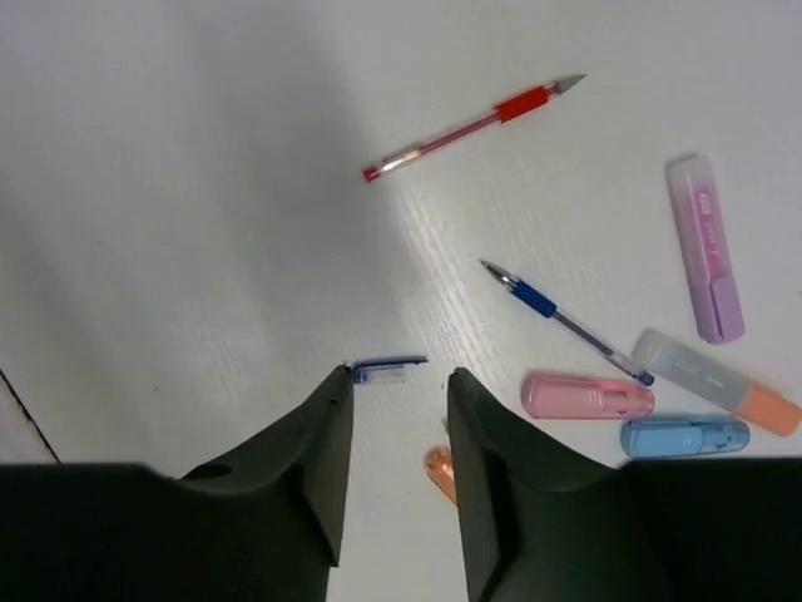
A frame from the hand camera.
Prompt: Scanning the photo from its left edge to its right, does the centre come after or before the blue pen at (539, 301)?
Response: before

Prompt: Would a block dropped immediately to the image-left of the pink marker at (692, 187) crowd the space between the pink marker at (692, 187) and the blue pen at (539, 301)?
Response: yes

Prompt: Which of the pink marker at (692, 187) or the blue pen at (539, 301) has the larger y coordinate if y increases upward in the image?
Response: the pink marker

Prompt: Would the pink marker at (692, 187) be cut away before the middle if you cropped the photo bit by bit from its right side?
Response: yes

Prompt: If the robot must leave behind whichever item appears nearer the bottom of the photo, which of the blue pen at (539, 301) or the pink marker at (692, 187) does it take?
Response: the pink marker

